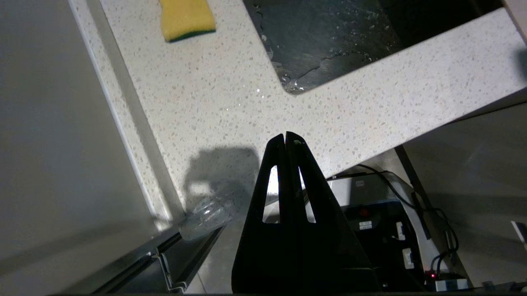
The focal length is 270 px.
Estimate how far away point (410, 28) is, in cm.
57.3
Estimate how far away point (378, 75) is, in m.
0.315
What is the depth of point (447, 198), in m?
0.976
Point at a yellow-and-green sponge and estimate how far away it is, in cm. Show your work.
Pixel: (185, 18)
Edges: (160, 21), (214, 18)
Apparent size = √((214 - 160)² + (21 - 18)²) = 54 px
True size ≈ 6.0 cm
Distance = focal length · true size / apparent size = 270 · 6.0 / 54 = 30.0 cm
